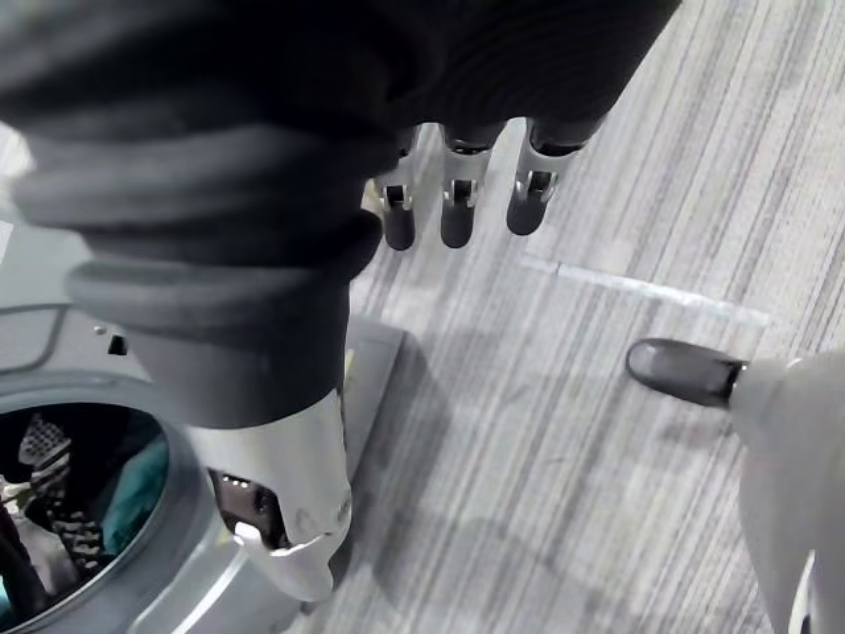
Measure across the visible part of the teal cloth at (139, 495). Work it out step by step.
Physical span ≈ 5.0 cm
Edges: (116, 487), (156, 502)
Span in pixels = √((156 - 116)² + (502 - 487)²) = 43 px
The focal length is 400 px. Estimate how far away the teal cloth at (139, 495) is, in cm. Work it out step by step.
Depth = focal length · physical span / span in pixels = 400 · 5.0 / 43 = 46.5 cm
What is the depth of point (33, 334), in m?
0.28
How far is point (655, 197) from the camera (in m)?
0.52
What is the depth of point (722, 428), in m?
0.46
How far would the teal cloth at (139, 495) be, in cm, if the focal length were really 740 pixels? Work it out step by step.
Depth = focal length · physical span / span in pixels = 740 · 5.0 / 43 = 86.0 cm
